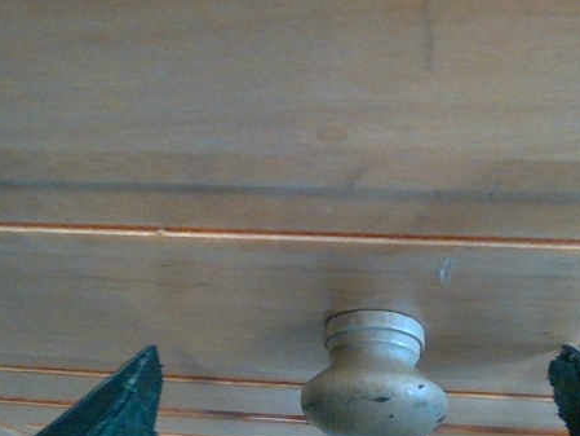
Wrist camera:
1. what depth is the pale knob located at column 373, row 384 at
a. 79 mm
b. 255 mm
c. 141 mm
a.
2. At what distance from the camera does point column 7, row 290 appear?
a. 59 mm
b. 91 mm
b.
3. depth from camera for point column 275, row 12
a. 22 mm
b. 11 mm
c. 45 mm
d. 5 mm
c.
